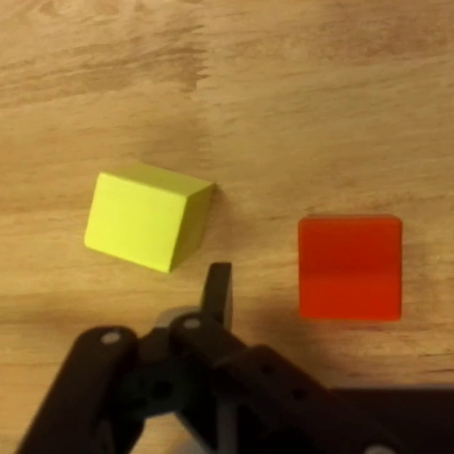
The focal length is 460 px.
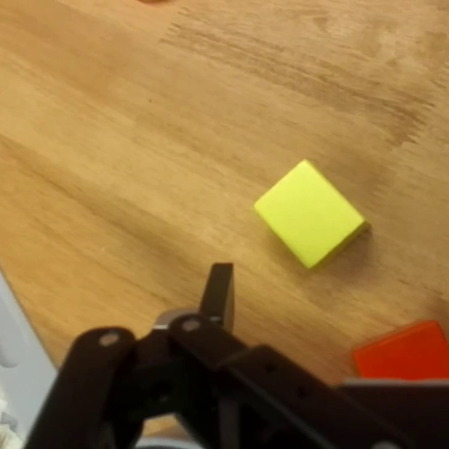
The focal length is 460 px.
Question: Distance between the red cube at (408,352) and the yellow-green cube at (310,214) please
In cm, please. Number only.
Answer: 6.3

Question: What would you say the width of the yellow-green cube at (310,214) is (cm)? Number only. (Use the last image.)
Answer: 3.5

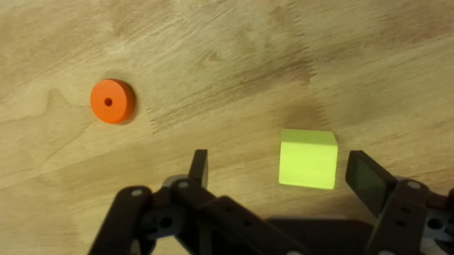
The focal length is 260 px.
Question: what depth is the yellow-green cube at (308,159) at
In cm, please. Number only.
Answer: 16.1

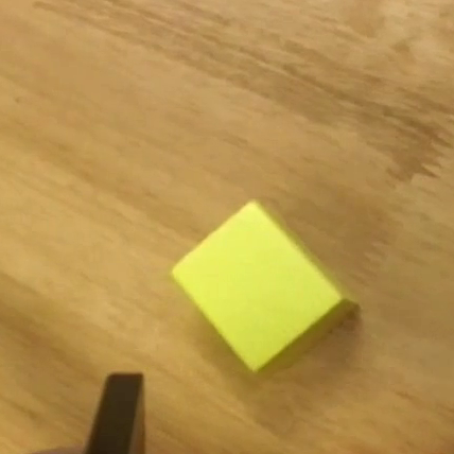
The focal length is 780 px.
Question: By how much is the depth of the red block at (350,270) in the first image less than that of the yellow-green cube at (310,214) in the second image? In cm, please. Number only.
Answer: 2.8

